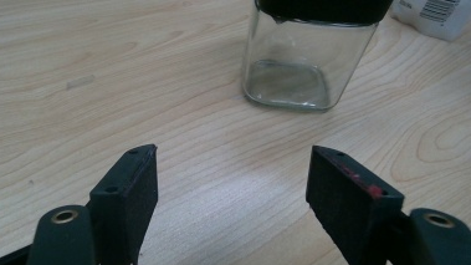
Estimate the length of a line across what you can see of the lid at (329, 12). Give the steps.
Real span ≈ 6.1 cm
Edge pixels: (266, 12), (384, 12)
Span in the image = 384 - 266 = 118 px
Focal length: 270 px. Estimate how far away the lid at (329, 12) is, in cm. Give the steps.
Distance from the camera = focal length · real span / span in the image = 270 · 6.1 / 118 = 14.0 cm
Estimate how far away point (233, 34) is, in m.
0.274
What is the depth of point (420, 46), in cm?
27.7
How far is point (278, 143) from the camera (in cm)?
17.8
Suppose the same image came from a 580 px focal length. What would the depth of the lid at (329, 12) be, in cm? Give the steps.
Distance from the camera = focal length · real span / span in the image = 580 · 6.1 / 118 = 30.0 cm
